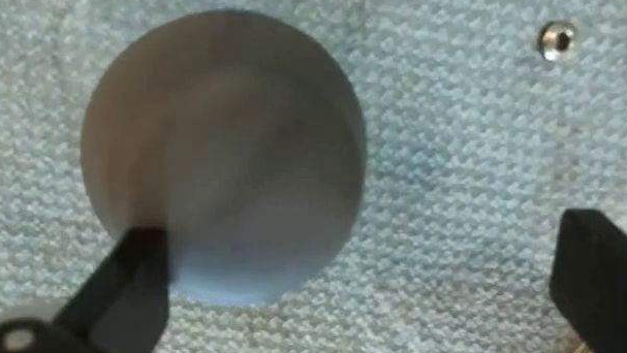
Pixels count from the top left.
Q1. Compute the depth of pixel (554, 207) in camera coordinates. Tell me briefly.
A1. Pixel (554, 207) sits 9 inches from the camera.

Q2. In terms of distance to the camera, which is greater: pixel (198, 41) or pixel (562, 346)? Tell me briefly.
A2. Of pixel (198, 41) and pixel (562, 346), the one farther from the camera is pixel (562, 346).

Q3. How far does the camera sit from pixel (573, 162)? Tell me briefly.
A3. Pixel (573, 162) has a depth from the camera of 9 inches.

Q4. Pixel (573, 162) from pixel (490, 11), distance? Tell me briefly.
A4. The actual distance between pixel (573, 162) and pixel (490, 11) is close to 2 inches.

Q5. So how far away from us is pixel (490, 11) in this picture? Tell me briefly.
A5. Along the camera's viewing axis, pixel (490, 11) is 8 inches out.

